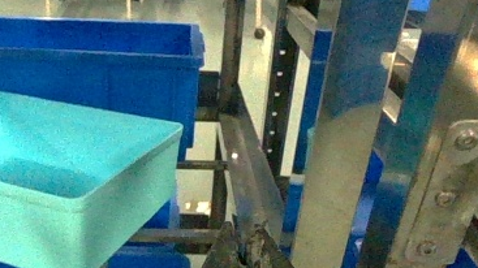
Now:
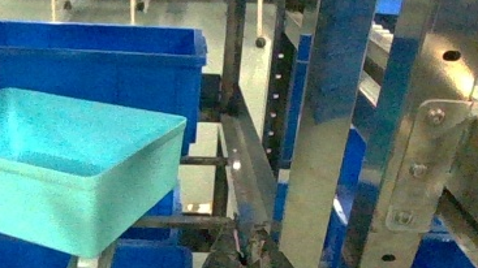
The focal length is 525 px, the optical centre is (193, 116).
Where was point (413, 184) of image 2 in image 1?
[438, 212]
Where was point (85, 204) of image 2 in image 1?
[70, 228]
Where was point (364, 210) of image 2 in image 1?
[381, 239]
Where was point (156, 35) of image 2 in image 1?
[151, 32]
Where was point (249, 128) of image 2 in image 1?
[249, 128]
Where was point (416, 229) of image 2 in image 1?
[439, 261]
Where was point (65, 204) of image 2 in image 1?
[49, 228]
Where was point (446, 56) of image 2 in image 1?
out of view
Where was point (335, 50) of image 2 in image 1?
[356, 68]
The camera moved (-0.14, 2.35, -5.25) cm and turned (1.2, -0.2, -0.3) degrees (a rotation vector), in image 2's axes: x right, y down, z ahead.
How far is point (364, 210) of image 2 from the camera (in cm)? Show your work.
Same point in image 1: (381, 239)
Lens distortion: small
With the camera's turn undone = (381, 239) rotated by (-1.2, 0.2, 0.3) degrees = (383, 252)
Shift in y = 252 - 210 = 42 px
Pixels from centre = 252 - 116 = 136 px
Depth = (focal length * move down - pixels from centre * move ahead) / shift = (525 * 2.35 - 136 * (-5.25)) / 42 = (1233.75 - (-714)) / 42 = 1947.75 / 42 = 46.4 cm
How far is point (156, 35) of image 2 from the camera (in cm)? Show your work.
Same point in image 1: (151, 32)
Lens distortion: small
With the camera's turn undone = (151, 32) rotated by (-1.2, 0.2, 0.3) degrees = (153, 43)
Shift in y = 43 - 35 = 8 px, too small to triangulate
Depth by eye ≈ 114.2 cm
